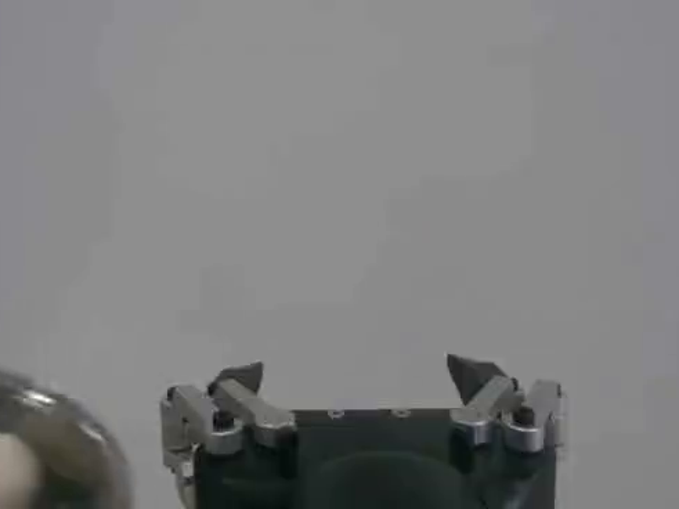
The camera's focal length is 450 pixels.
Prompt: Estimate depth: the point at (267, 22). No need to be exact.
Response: Around 0.59 m.

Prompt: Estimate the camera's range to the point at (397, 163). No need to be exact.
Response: Around 0.50 m.

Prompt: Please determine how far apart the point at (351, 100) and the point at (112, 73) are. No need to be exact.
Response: Around 0.41 m.

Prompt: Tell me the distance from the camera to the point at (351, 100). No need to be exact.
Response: Around 0.54 m.

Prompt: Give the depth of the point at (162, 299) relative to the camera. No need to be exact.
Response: Around 0.60 m.

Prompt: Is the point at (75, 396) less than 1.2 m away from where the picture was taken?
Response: Yes.

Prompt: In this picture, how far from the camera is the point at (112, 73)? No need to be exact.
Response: Around 0.69 m.

